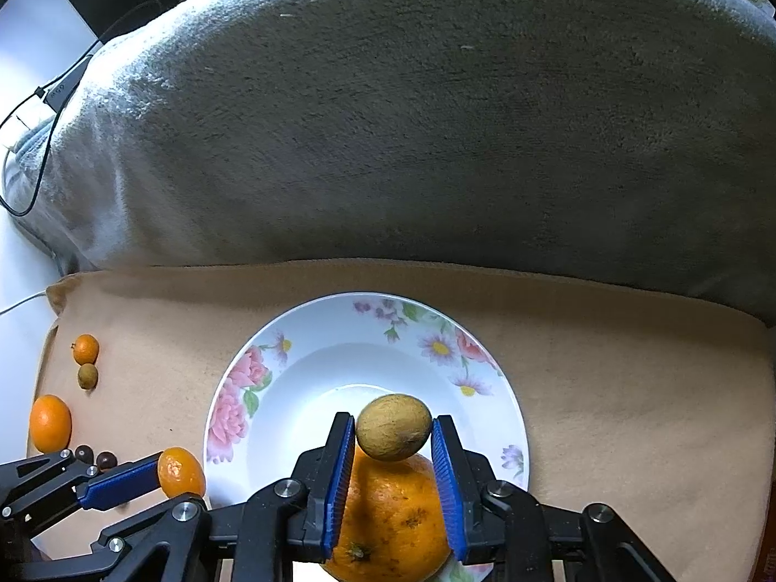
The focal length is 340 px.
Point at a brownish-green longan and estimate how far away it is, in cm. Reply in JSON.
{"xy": [394, 435], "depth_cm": 11.2}
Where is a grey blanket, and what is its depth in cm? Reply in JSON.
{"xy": [442, 128], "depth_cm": 10.3}
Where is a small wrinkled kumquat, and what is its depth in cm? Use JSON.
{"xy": [181, 471], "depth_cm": 14.8}
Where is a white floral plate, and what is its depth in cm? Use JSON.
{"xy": [299, 343], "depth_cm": 19.0}
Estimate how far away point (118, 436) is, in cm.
23.6
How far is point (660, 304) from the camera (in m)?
0.154
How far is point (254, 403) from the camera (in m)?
0.188
